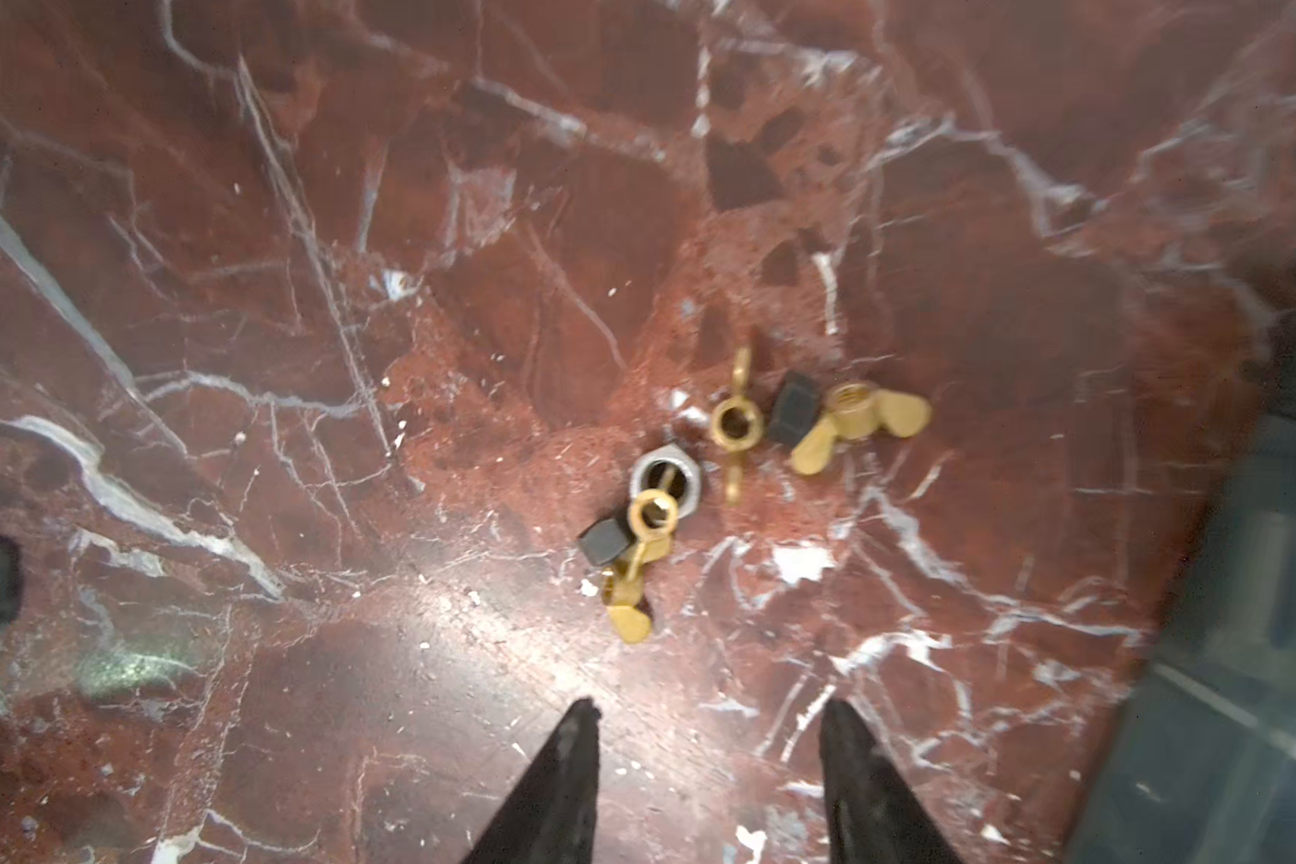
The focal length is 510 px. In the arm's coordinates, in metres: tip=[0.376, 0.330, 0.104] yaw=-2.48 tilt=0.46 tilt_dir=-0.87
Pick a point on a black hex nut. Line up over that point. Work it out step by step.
Black hex nut: pixel (796, 406)
Going straight down, the gripper lands at: (717, 577)
Error right in the image ≈ 0.026 m
Error up in the image ≈ 0.057 m
Image right, in the arm's axes = (cos(yaw), sin(yaw)) = (cos(-2.48), sin(-2.48)) = (-0.789, -0.614)
Image up, in the arm's axes = (-sin(yaw), cos(yaw)) = (0.614, -0.789)
Move = error right × image right + error up × image up = 0.026 × (-0.789, -0.614) + 0.057 × (0.614, -0.789) = (0.014, -0.061) m
New position = tip + move = (0.376, 0.330) + (0.014, -0.061) = (0.390, 0.269) m
Distance to move = √(0.014² + (-0.061)²) = 0.063 m
Already lined up (within 0.02 m)? 0.063 ≥ 0.02, so no
